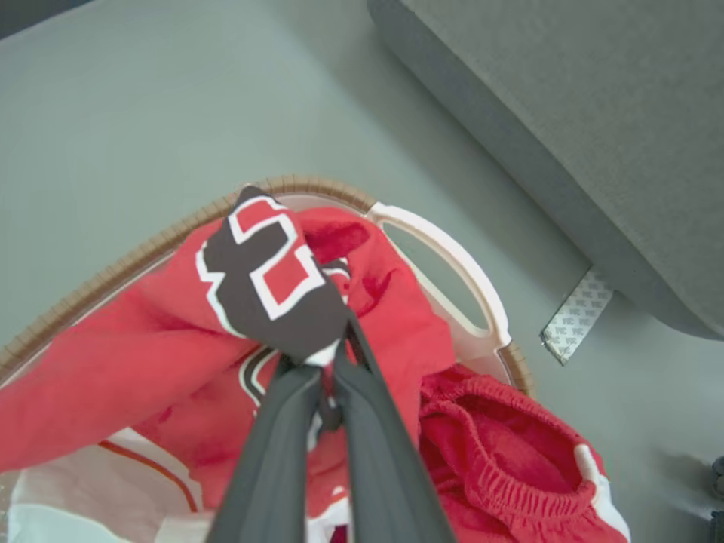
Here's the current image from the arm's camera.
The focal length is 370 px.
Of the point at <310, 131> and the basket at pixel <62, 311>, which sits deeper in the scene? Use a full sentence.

Comparing the basket at pixel <62, 311> and the point at <310, 131>, the more distant object is the point at <310, 131>.

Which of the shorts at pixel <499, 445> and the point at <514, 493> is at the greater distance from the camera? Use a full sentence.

Looking at the shorts at pixel <499, 445> and the point at <514, 493>, the one further back is the shorts at pixel <499, 445>.

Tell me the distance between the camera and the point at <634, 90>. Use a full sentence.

The camera is separated from the point at <634, 90> by 280 millimeters.

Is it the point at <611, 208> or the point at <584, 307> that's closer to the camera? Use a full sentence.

Between the point at <611, 208> and the point at <584, 307>, the lens is nearest to the point at <611, 208>.

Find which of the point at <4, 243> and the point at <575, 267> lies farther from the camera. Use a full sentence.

Of the point at <4, 243> and the point at <575, 267>, the one sitting further away is the point at <575, 267>.

